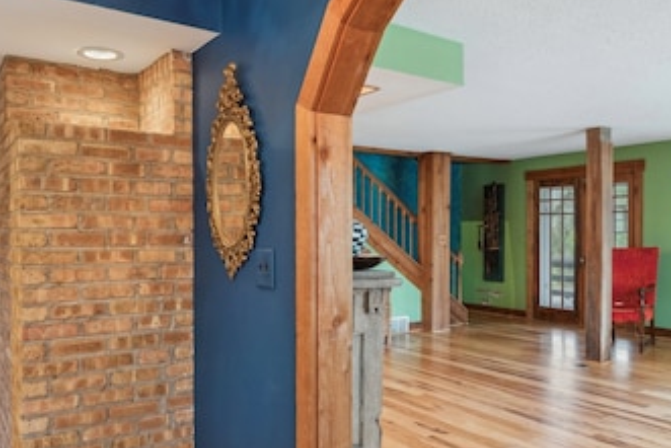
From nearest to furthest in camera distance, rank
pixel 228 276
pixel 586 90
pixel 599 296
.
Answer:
pixel 228 276 → pixel 586 90 → pixel 599 296

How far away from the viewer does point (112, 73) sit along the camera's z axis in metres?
3.31

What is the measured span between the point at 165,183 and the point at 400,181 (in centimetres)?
639

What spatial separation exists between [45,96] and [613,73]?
3.40m

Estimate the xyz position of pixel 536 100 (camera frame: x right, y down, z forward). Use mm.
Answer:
(1601, -981, 4677)

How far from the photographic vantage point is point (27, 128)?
101 inches

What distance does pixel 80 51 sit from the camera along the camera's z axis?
290 centimetres

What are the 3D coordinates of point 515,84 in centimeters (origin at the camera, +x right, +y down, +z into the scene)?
(128, -99, 418)

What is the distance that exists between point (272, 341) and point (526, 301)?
6867 mm

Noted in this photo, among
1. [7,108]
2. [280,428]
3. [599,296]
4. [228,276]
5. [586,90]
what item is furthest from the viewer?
[599,296]

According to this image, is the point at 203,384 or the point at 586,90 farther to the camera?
the point at 586,90

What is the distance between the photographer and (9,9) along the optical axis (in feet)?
7.67

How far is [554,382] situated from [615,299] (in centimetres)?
205

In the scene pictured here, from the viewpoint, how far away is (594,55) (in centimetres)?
350

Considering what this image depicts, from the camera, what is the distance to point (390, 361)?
572cm

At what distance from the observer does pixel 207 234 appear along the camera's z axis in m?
2.71

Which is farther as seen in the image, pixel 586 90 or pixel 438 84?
pixel 586 90

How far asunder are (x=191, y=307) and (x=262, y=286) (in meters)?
0.78

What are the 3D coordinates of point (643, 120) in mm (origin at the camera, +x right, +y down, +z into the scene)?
(2891, -967, 5455)

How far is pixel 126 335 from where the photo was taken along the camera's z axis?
2.73 meters

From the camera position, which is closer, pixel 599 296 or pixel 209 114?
pixel 209 114

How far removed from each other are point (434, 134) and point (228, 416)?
4.39m

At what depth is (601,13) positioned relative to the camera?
9.29ft
